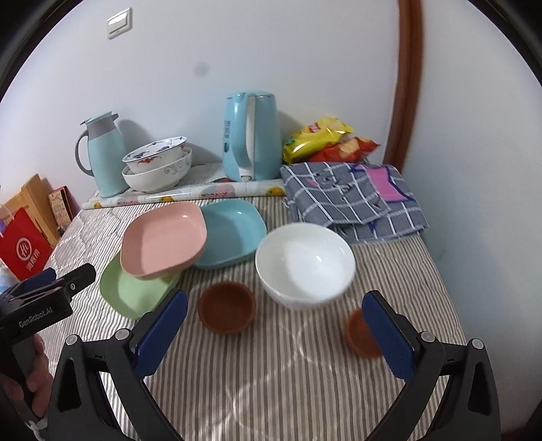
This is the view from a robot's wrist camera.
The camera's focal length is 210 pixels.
Measured point to point, the folded checked cloth at column 352, row 200 and the pink square plate at column 164, row 237 are 340 mm apart.
The green plate at column 136, row 288 appears at a camera distance of 273 mm.
Edge to edge, the white bowl spans 123 mm.
In this image, the depth of the white bowl is roughly 293 mm.
